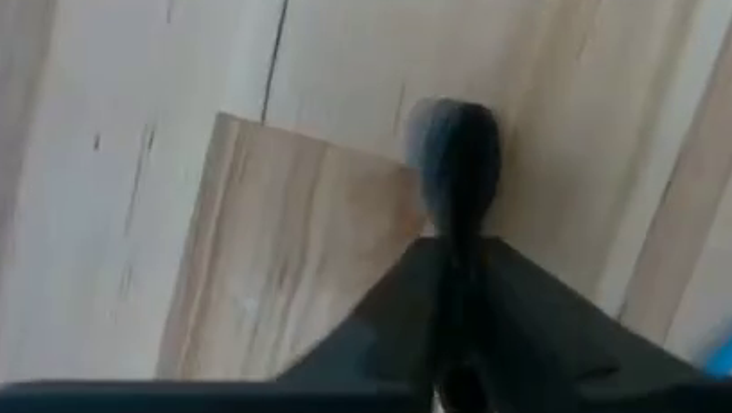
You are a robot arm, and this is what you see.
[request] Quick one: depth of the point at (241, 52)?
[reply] approx. 4.1 in
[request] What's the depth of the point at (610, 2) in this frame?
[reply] approx. 4.0 in
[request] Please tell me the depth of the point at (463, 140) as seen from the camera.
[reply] approx. 4.1 in
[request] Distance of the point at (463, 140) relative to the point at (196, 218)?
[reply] approx. 2.1 in
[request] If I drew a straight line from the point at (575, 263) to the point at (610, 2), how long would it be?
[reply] approx. 2.0 in
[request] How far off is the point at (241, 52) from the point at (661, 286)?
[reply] approx. 3.7 in
